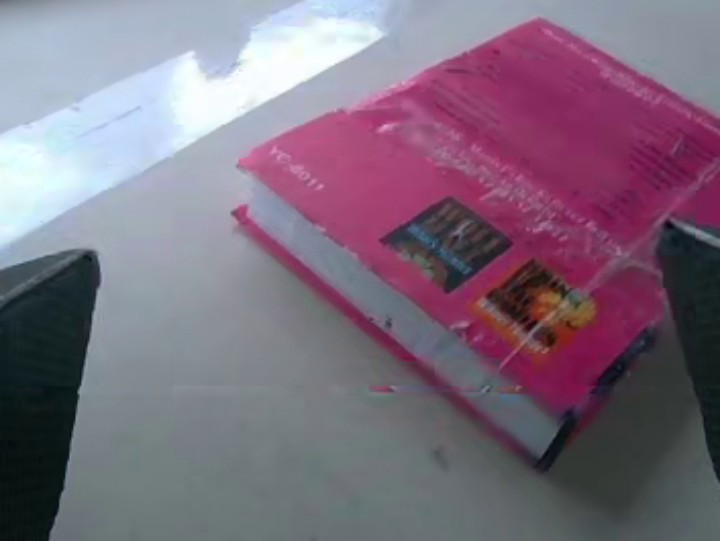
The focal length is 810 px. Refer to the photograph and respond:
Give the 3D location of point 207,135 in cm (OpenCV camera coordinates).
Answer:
(-6.6, -5.8, 34.0)

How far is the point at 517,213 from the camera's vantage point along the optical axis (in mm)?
298

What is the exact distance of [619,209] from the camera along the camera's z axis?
314mm

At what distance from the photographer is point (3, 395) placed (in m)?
0.070

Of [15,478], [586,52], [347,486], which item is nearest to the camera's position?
[15,478]

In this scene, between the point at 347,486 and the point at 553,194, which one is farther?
the point at 553,194

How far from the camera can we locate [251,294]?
0.925ft

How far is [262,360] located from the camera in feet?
0.863

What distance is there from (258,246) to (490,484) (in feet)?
0.388

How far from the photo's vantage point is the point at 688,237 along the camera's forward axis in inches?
3.75

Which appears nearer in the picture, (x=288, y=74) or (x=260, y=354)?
(x=260, y=354)

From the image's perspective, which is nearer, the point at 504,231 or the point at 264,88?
the point at 504,231

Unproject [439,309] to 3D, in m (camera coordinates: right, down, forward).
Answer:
(0.025, 0.012, 0.256)

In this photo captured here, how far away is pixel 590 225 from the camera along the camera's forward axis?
302 millimetres

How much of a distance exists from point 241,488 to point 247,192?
13.0 cm

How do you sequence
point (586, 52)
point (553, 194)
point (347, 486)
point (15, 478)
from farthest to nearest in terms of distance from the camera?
point (586, 52) → point (553, 194) → point (347, 486) → point (15, 478)

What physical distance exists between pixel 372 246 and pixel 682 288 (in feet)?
0.574

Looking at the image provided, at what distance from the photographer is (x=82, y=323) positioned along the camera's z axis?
0.305 feet

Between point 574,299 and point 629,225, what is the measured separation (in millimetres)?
54

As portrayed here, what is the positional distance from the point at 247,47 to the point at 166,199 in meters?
0.127

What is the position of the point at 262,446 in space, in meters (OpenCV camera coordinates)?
(-0.029, 0.052, 0.241)

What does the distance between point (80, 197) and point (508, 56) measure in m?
0.211

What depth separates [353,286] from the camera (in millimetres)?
275
